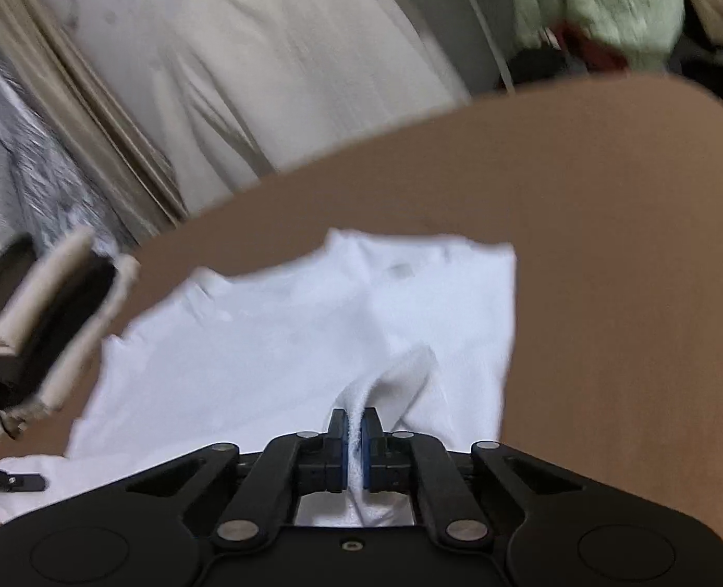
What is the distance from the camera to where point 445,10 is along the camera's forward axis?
75.6cm

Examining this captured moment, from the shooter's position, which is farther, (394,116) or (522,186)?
(394,116)

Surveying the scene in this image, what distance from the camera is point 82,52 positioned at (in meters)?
1.087

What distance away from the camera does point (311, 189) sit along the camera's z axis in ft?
1.782

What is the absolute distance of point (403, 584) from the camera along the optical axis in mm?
43

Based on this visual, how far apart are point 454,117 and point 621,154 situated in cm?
29.0

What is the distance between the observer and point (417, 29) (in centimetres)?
73.9

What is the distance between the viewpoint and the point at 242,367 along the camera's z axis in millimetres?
266

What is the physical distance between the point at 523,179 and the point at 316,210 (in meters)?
0.246

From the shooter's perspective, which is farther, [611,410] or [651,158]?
[651,158]

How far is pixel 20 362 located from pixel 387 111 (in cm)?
83.3

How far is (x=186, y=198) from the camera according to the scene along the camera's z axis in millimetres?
1061

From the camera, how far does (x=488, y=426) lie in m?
0.162

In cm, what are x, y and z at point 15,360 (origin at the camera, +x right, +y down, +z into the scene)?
(-51.6, 8.3, 40.8)

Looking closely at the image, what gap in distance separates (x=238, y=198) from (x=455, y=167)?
1.571 feet

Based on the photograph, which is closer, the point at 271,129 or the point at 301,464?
the point at 301,464

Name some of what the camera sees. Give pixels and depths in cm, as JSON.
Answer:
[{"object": "table", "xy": [618, 282], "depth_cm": 18.8}, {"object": "cream garment", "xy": [295, 84], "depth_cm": 78.6}]

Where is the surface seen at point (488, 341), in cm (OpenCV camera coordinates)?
(6.8, 2.5, 20.0)
